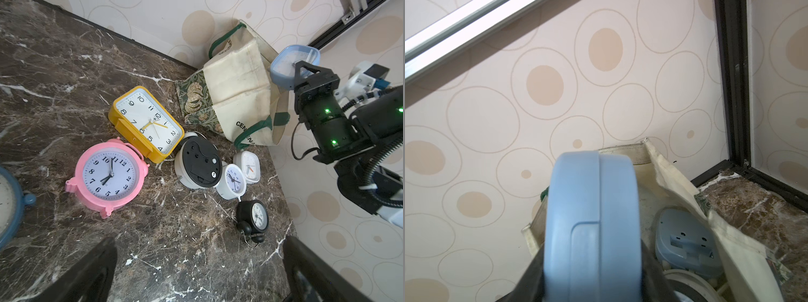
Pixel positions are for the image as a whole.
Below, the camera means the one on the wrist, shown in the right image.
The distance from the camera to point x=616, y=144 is 366 mm.
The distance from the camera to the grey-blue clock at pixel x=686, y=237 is 284 mm.
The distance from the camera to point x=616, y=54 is 299 mm.
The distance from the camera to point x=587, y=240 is 68 mm.
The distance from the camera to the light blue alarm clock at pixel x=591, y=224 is 70 mm.
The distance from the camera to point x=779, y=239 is 295 mm.
